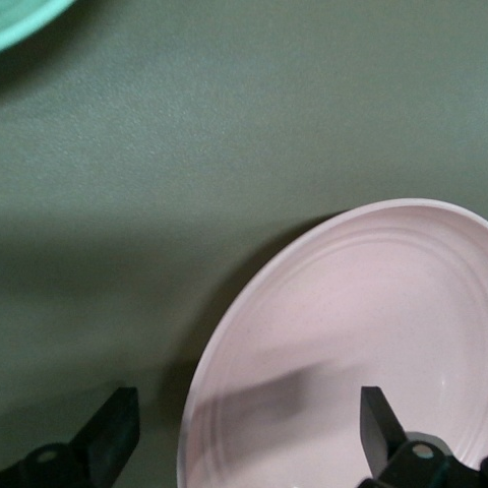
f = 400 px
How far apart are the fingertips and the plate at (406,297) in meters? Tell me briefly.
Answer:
Estimated at 0.092 meters.
